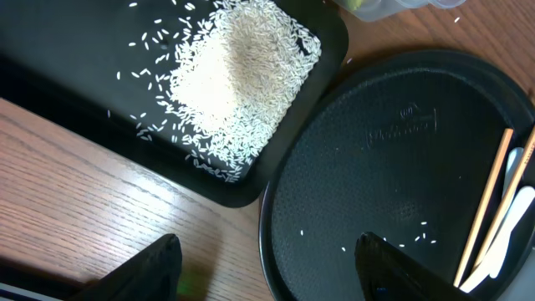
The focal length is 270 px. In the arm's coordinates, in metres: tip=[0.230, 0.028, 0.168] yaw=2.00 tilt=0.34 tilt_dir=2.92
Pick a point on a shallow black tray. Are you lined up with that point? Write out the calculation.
Shallow black tray: at (381, 163)
Spot straight below the gripper: (230, 152)
Error right in the image ≈ 0.165 m
Error up in the image ≈ -0.018 m
Image right, in the arm's axes = (cos(yaw), sin(yaw)) = (cos(2.00), sin(2.00)) = (-0.416, 0.909)
Image up, in the arm's axes = (-sin(yaw), cos(yaw)) = (-0.909, -0.416)
Move = error right × image right + error up × image up = 0.165 × (-0.416, 0.909) + (-0.018) × (-0.909, -0.416) = (-0.052, 0.157) m
Goal = tip + move = (0.230, 0.028) + (-0.052, 0.157) = (0.178, 0.185) m
Distance to move = √((-0.052)² + 0.157²) = 0.165 m
Lined up (within 0.02 m)? 0.165 ≥ 0.02, so no
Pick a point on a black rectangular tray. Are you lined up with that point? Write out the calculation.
Black rectangular tray: at (65, 53)
Spot straight below the gripper: (230, 152)
Error right in the image ≈ -0.134 m
Error up in the image ≈ 0.088 m
Image right, in the arm's axes = (cos(yaw), sin(yaw)) = (cos(2.00), sin(2.00)) = (-0.416, 0.909)
Image up, in the arm's axes = (-sin(yaw), cos(yaw)) = (-0.909, -0.416)
Move = error right × image right + error up × image up = -0.134 × (-0.416, 0.909) + 0.088 × (-0.909, -0.416) = (-0.024, -0.158) m
Goal = tip + move = (0.230, 0.028) + (-0.024, -0.158) = (0.206, -0.130) m
Distance to move = √((-0.024)² + (-0.158)²) = 0.160 m
Lined up (within 0.02 m)? 0.160 ≥ 0.02, so no
